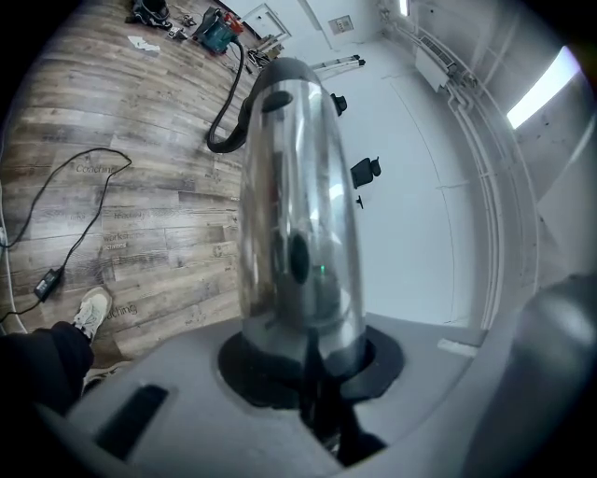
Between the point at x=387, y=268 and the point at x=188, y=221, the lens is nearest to the point at x=188, y=221.
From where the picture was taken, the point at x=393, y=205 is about 6.9 ft away.
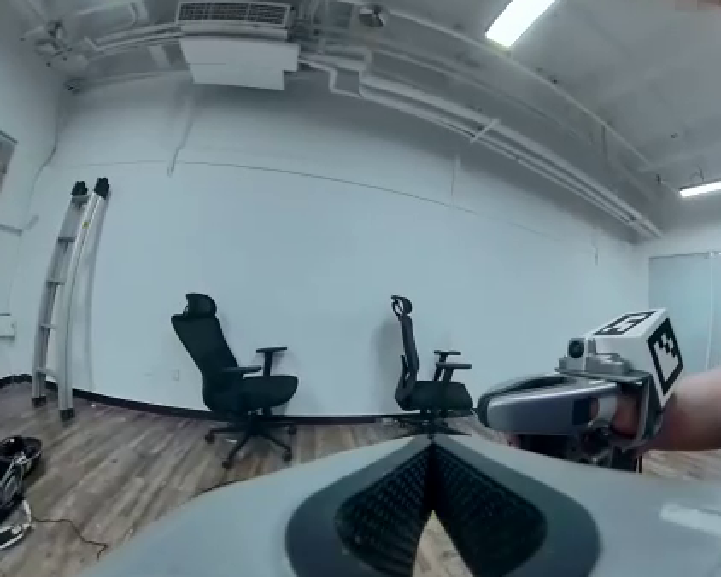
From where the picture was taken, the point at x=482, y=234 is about 7.9 ft away.
